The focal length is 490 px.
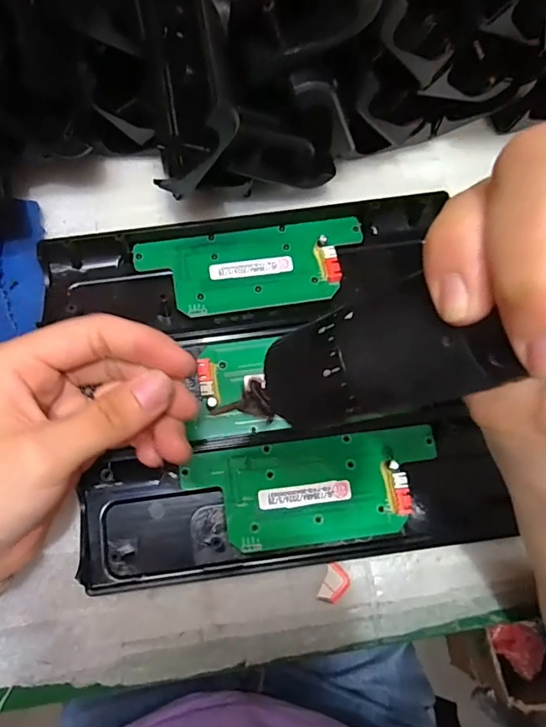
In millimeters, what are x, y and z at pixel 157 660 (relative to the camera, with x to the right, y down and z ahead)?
(-61, 156, 241)

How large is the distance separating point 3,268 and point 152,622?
22.2cm

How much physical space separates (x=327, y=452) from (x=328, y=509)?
30mm

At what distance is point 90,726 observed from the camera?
36.0 cm

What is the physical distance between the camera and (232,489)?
25.3 cm

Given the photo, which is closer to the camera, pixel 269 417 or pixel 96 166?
pixel 269 417

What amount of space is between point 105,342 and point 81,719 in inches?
13.87

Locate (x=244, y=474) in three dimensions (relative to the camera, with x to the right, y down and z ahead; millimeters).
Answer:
(-16, 60, 255)

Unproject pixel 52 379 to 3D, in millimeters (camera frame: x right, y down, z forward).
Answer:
(-89, 7, 188)

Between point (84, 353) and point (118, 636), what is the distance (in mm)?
154

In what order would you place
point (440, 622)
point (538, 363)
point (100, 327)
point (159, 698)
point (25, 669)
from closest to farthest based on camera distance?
point (538, 363) < point (100, 327) < point (25, 669) < point (440, 622) < point (159, 698)

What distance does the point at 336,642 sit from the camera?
10.01 inches

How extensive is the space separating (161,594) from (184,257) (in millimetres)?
192

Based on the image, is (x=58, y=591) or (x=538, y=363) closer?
(x=538, y=363)

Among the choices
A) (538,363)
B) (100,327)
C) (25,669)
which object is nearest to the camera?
(538,363)

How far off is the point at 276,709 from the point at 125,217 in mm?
368

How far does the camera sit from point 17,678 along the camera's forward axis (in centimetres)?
22.9

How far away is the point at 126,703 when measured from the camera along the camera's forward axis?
36.5 centimetres

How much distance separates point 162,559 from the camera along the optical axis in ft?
0.814

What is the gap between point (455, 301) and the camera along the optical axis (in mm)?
108

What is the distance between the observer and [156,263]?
289 millimetres

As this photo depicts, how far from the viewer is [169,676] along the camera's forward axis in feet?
0.790

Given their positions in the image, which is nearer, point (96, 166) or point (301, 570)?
point (301, 570)
